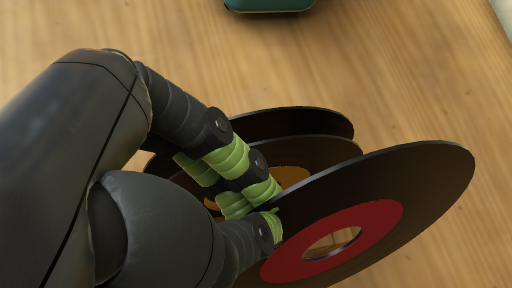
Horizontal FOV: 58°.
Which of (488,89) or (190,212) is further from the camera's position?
(488,89)

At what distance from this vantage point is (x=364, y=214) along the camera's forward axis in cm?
23.9

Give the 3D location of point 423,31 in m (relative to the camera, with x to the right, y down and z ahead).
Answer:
(0.230, -0.155, 0.634)

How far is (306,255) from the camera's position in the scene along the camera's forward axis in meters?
0.43

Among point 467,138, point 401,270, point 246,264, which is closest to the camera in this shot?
point 246,264

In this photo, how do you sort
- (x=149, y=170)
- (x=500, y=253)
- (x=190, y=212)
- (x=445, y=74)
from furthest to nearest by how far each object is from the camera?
(x=445, y=74) → (x=500, y=253) → (x=149, y=170) → (x=190, y=212)

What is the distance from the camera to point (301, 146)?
12.20 inches

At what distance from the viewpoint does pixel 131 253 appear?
97 mm

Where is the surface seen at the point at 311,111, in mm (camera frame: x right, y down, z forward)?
(38, -22, 315)

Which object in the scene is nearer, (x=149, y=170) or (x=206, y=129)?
(x=206, y=129)

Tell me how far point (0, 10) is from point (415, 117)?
48.3cm

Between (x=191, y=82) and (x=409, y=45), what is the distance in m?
0.30

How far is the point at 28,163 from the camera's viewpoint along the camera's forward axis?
0.09m

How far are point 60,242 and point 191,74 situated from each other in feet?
1.45

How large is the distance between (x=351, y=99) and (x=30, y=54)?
1.170 ft

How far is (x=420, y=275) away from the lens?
477 mm

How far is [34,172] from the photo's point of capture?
0.278ft

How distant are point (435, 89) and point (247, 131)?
36.8 cm

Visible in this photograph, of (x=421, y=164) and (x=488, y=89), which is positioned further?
(x=488, y=89)

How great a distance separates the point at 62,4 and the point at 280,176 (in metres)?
0.33

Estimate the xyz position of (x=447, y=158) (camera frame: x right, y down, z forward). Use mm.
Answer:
(92, 7, 221)

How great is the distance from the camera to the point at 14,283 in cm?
7.1

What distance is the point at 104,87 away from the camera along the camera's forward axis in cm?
11.6
